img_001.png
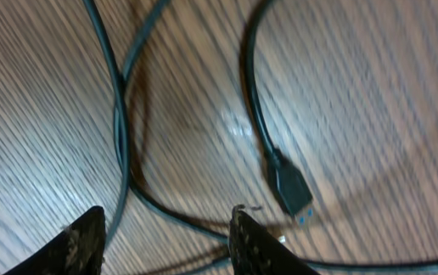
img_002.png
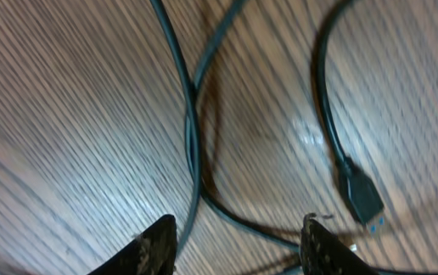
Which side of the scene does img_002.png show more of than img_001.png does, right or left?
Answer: Left.
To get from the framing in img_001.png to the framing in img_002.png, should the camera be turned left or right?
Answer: Left.
